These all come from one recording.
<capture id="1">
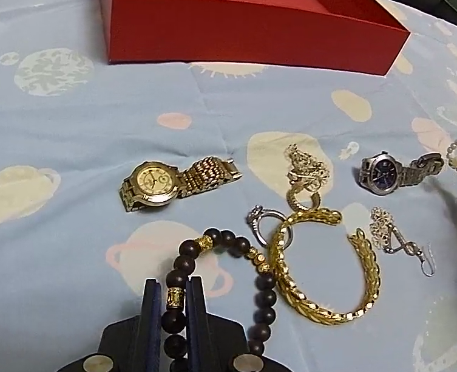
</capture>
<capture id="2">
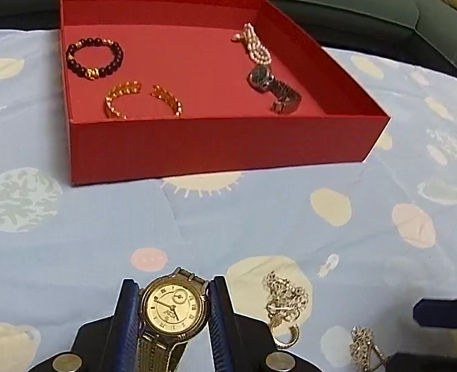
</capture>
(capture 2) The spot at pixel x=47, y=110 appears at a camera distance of 25.6 centimetres.
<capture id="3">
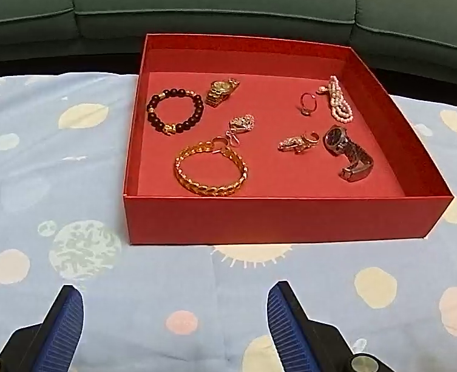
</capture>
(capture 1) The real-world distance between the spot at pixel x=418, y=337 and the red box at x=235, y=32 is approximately 21.0 centimetres.
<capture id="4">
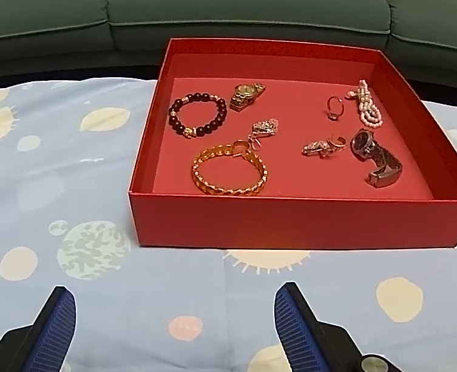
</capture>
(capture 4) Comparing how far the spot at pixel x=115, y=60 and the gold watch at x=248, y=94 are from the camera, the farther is the spot at pixel x=115, y=60.
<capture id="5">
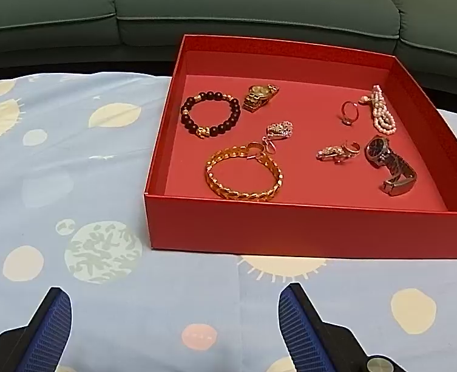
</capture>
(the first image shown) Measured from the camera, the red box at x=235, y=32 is 23.5 centimetres away.
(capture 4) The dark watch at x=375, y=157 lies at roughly 31.8 centimetres from the camera.
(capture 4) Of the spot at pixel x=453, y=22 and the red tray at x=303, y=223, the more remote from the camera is the spot at pixel x=453, y=22.
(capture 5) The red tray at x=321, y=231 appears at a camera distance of 22.1 centimetres.
